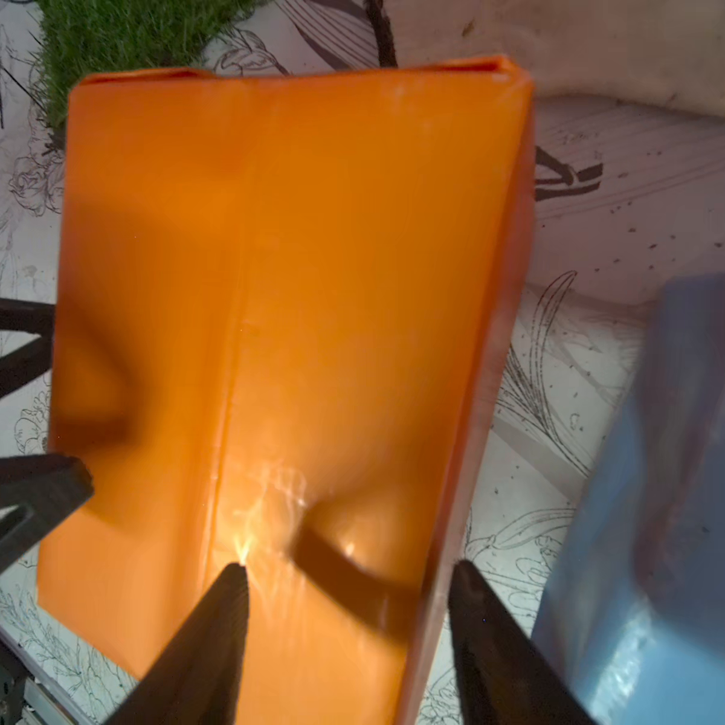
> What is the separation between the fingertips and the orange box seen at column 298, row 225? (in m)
0.081 m
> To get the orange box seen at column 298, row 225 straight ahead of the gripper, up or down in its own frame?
up
